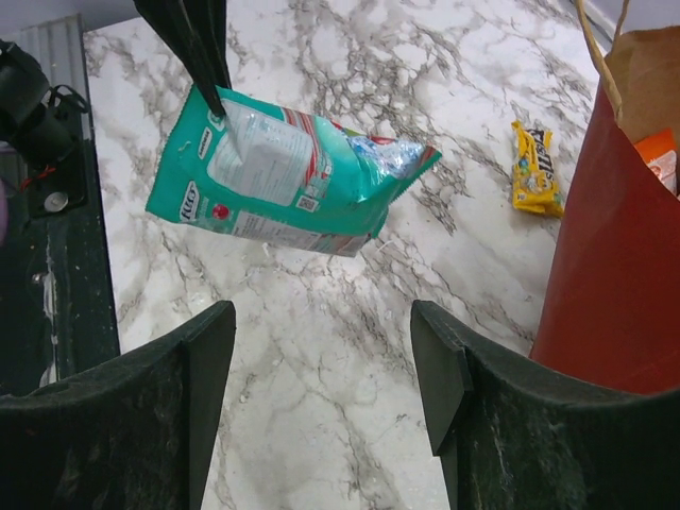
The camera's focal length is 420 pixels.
### how far r the fingers from the teal packet located at (268, 172)
In centimeters, please. Return JSON.
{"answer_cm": 12.7}

### side-to-side offset of the bag located at (610, 324) from fingertips
In centimeters, please. Return JSON. Positive means right.
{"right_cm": 15.8}

### The yellow candy packet located at (537, 196) on the left side of the tool? Return JSON.
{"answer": false}

